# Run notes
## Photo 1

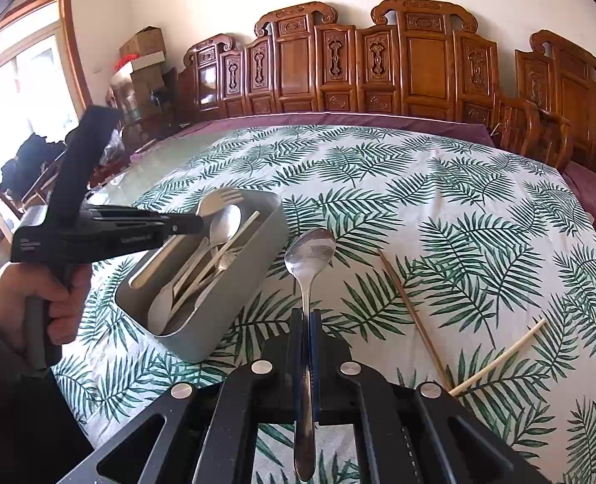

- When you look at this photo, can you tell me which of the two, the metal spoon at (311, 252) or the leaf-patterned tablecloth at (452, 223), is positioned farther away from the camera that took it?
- The leaf-patterned tablecloth.
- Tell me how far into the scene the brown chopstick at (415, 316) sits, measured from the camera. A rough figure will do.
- 21 centimeters.
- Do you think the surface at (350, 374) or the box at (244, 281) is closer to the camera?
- The surface at (350, 374).
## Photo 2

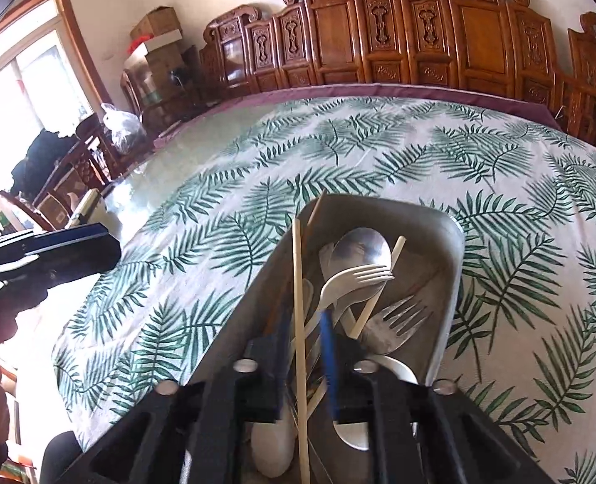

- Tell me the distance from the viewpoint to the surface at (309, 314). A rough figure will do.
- 19 centimeters.
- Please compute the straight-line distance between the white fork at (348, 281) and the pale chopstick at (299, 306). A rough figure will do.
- 3 centimeters.
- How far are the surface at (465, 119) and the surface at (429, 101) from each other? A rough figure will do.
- 10 centimeters.
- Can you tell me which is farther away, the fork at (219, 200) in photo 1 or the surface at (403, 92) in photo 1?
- The surface at (403, 92) in photo 1.
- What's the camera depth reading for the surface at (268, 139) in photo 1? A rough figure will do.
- 63 centimeters.
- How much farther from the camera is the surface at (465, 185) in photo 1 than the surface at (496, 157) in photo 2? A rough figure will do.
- 9 centimeters.
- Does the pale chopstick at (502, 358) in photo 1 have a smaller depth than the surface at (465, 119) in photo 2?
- Yes.
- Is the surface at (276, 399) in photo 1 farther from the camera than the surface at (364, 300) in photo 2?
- No.
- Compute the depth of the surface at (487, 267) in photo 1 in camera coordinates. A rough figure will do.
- 23 centimeters.
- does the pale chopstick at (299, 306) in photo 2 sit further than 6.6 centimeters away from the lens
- Yes.
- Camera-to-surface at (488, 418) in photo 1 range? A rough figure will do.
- 12 centimeters.
